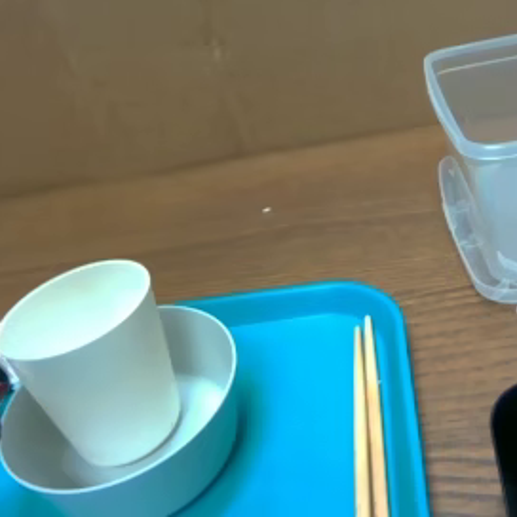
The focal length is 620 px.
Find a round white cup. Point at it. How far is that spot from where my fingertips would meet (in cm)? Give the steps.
Where the fingertips would meet: at (285, 399), depth ~ 9.5 cm
Round white cup: at (84, 348), depth ~ 27.3 cm
Ahead = object depth - fingertip depth = 27.3 - 9.5 = 17.8 cm
Right of the fingertips ~ -9.0 cm
Down from the fingertips ~ 4.3 cm
Distance = sqrt(ahead**2 + right**2 + down**2) = sqrt(17.8**2 + (-9.0)**2 + 4.3**2) = 20.4 cm
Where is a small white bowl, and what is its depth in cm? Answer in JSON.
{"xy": [143, 489], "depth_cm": 26.8}
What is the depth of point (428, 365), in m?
0.343
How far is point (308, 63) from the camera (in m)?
0.605
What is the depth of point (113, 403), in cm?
29.2
